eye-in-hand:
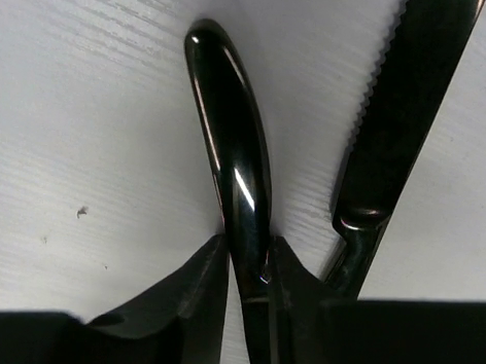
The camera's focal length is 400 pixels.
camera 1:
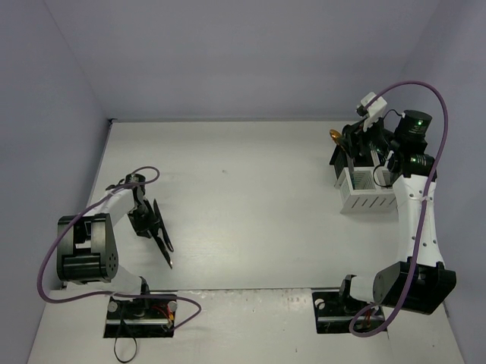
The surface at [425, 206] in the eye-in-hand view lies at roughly 134 millimetres from the camera.
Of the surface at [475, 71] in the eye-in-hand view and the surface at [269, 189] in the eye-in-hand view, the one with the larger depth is the surface at [269, 189] in the eye-in-hand view.
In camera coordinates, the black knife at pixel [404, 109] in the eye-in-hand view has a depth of 107 millimetres.
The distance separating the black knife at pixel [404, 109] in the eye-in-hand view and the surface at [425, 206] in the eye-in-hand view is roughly 43 millimetres.
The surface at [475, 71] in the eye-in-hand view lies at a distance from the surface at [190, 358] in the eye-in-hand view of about 97 millimetres.
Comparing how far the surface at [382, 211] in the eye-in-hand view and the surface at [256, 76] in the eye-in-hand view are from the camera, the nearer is the surface at [256, 76] in the eye-in-hand view.
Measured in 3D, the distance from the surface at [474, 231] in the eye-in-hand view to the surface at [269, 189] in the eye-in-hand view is 79 millimetres.
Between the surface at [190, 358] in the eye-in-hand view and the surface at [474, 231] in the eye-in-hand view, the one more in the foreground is the surface at [190, 358] in the eye-in-hand view.
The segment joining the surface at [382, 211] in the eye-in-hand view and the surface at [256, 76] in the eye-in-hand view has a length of 61 millimetres.
